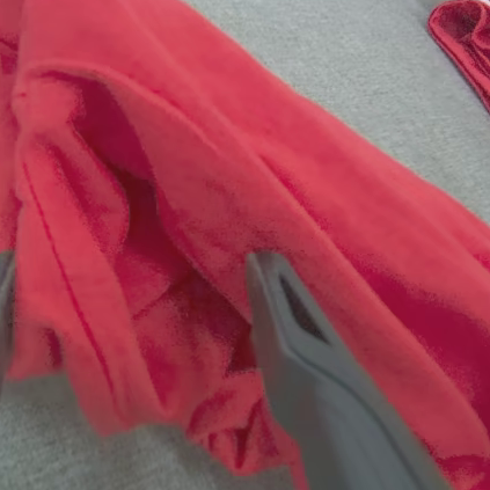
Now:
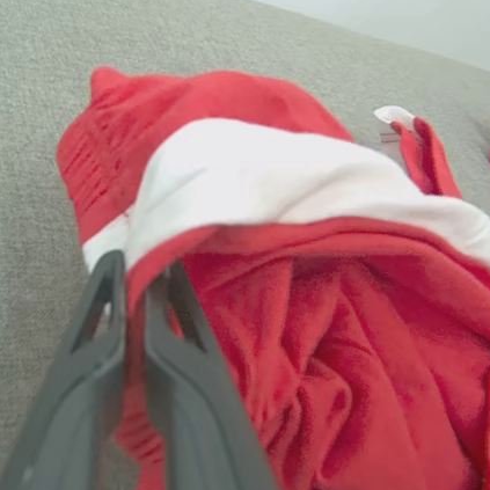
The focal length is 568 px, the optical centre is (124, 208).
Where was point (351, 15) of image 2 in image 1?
out of view
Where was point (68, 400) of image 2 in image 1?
on the gripper
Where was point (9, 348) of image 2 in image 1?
out of view
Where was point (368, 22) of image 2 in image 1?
out of view
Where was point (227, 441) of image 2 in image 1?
on the gripper
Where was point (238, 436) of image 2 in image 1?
on the gripper
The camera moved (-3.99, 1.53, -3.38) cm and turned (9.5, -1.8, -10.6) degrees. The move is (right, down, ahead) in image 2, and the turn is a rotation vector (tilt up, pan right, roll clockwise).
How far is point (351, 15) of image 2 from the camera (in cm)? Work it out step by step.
In image 1: out of view, so can't triangulate
Estimated depth ≈ 64.5 cm
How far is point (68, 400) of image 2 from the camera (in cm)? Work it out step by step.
In image 1: it moves with the camera, so can't triangulate
Estimated depth ≈ 6.9 cm
